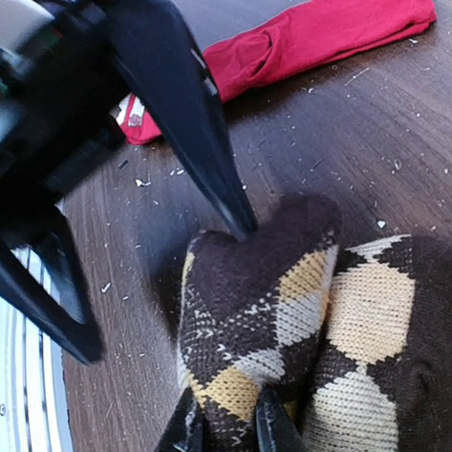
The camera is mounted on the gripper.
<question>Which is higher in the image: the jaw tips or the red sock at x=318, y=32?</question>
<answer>The red sock at x=318, y=32 is higher in the image.</answer>
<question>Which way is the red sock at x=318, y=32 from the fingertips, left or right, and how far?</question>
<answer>Just about 5.6 centimeters right.</answer>
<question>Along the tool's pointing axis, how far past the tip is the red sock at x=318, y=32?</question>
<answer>Estimated 14.3 centimeters.</answer>
